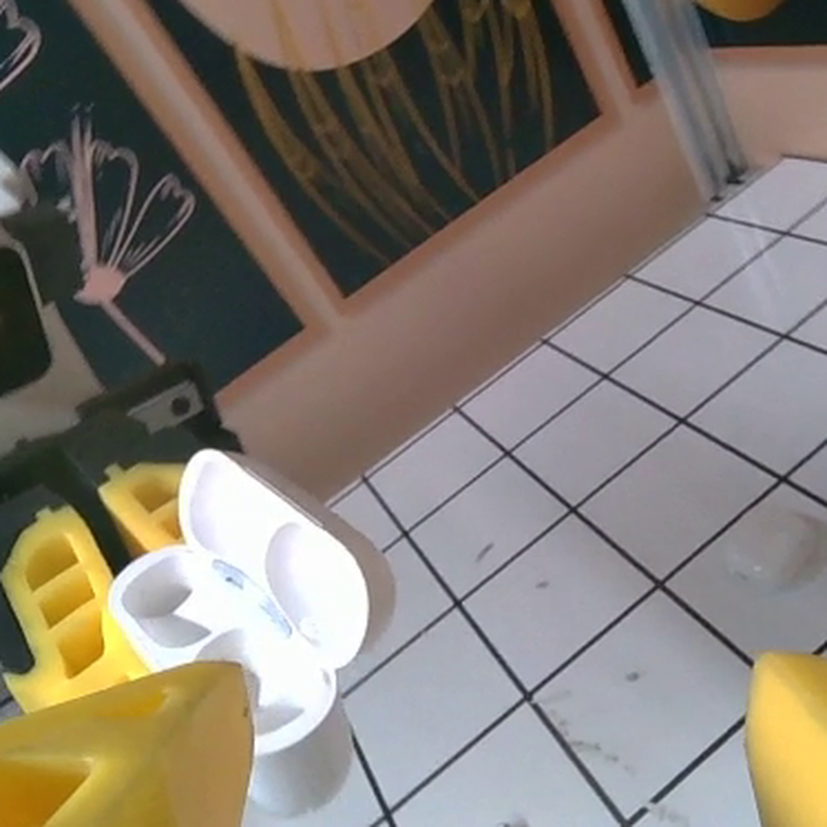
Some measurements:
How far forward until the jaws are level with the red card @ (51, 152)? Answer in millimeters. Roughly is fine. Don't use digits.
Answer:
not in this picture
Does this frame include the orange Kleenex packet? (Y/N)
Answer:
N
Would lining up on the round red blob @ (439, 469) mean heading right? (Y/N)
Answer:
not in view
